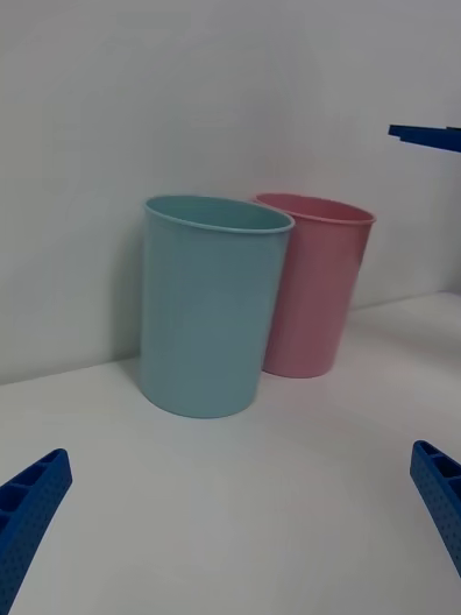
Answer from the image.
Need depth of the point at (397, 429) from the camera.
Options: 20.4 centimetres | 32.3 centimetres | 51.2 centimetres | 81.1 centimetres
51.2 centimetres
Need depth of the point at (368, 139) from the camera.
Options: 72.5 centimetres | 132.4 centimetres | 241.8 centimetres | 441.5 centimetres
72.5 centimetres
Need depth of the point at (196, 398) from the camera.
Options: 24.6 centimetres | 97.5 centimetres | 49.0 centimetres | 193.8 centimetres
49.0 centimetres
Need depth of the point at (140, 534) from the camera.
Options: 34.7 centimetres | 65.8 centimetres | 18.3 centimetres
34.7 centimetres
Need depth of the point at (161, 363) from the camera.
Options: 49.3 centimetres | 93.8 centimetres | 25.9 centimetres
49.3 centimetres
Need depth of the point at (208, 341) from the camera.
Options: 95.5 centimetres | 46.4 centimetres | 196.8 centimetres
46.4 centimetres
